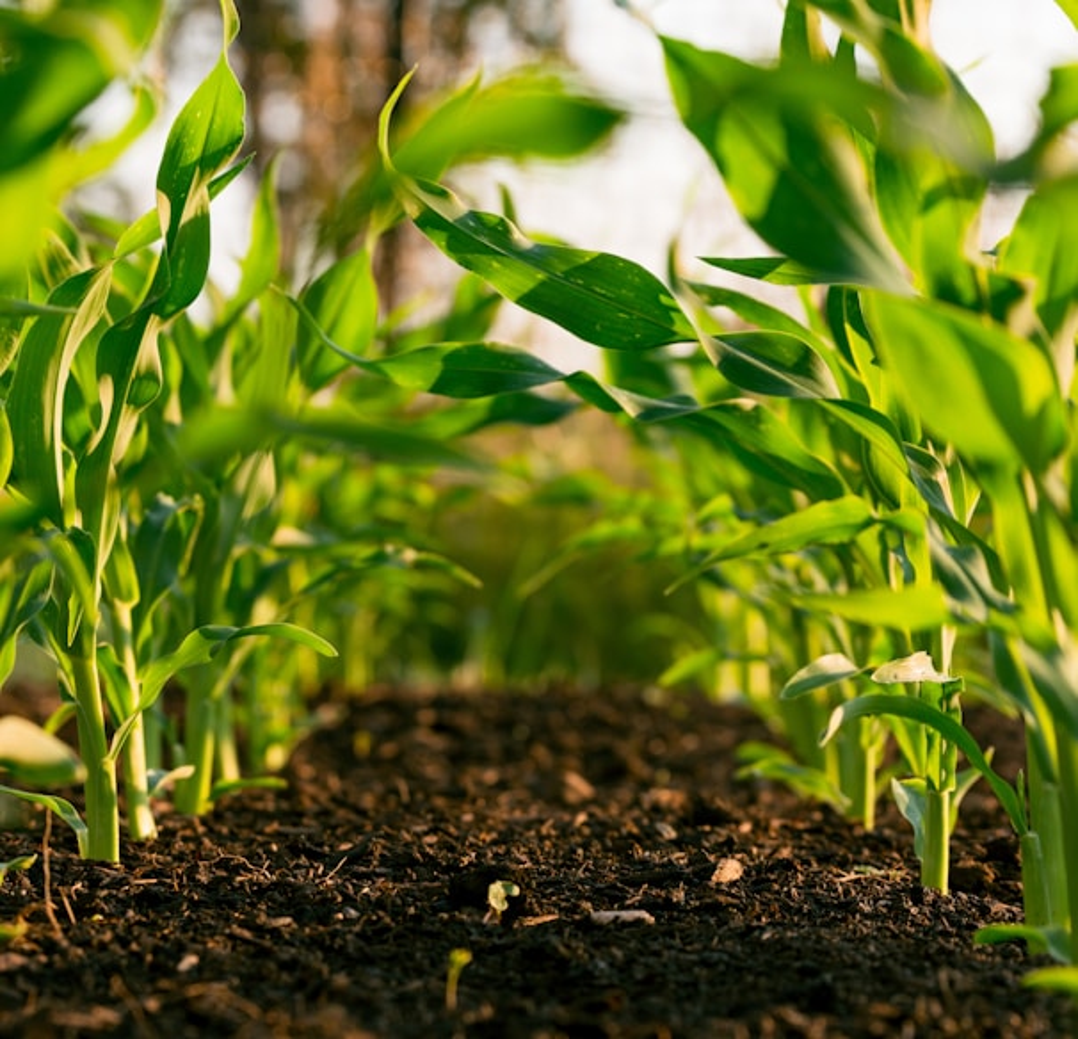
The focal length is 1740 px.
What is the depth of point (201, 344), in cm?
93.9
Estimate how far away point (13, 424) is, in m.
0.705
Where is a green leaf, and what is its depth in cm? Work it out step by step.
Pixel: (543, 267)
Endpoints: (383, 161), (692, 338)
Span in the image = √((692 − 383)² + (338 − 161)²) = 356 px
Physical span ≈ 15.0 cm
Distance = focal length × physical span ÷ span in the image = 1740 × 15.0 ÷ 356 = 73.3 cm
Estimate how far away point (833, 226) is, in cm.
60.9
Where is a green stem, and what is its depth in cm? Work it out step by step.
Pixel: (136, 733)
Endpoints: (121, 602), (143, 840)
Span in the image = √((143 − 121)² + (840 − 602)²) = 239 px
Physical span ≈ 11.4 cm
Distance = focal length × physical span ÷ span in the image = 1740 × 11.4 ÷ 239 = 83.0 cm
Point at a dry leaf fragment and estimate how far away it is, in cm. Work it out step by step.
Pixel: (621, 917)
Endpoints: (591, 917), (653, 917)
Span in the image = 653 − 591 = 62 px
Physical span ≈ 2.6 cm
Distance = focal length × physical span ÷ span in the image = 1740 × 2.6 ÷ 62 = 73.0 cm
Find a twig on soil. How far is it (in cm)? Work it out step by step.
Pixel: (48, 881)
Endpoints: (45, 813), (61, 943)
Span in the image = √((61 − 45)² + (943 − 813)²) = 131 px
Physical span ≈ 5.1 cm
Distance = focal length × physical span ÷ span in the image = 1740 × 5.1 ÷ 131 = 67.7 cm
